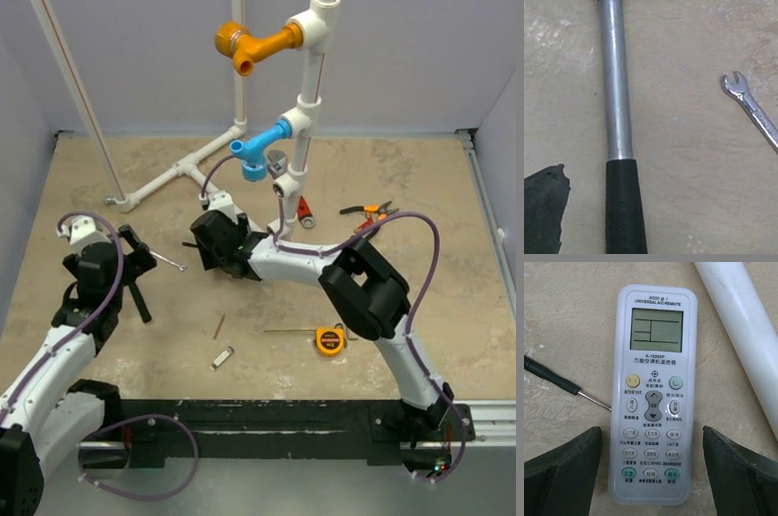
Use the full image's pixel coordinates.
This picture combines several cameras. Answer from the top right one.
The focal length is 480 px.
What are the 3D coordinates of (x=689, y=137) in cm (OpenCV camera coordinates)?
(2.1, 0.6, 25.9)

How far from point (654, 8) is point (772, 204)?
12.7cm

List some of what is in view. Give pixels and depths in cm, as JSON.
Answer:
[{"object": "hammer", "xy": [614, 108], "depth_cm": 24.3}]

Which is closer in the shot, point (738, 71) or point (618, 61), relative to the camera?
point (618, 61)

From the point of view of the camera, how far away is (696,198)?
0.25m

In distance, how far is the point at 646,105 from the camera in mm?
258

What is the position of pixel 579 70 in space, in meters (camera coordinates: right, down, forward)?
(-0.036, -0.029, 0.256)

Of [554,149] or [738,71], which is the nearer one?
[554,149]

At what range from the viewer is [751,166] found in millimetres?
261

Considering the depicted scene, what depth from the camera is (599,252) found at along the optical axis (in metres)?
0.24

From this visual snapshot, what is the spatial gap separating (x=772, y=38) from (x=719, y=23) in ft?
0.11

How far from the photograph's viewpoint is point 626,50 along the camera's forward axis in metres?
0.26

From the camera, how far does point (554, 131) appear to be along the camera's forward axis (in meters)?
0.25

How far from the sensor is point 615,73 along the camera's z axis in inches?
9.67

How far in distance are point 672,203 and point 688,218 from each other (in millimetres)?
11

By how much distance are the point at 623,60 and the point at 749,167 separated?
3.49 inches

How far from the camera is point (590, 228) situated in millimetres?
242
